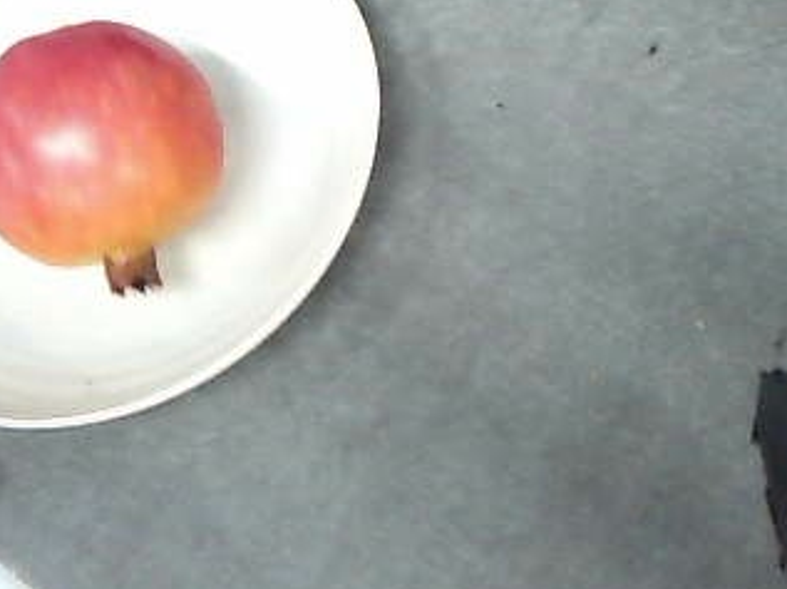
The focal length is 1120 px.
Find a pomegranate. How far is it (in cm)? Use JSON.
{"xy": [93, 132], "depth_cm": 32.2}
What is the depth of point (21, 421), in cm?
33.8
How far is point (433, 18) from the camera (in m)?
0.410
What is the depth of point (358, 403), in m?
0.350
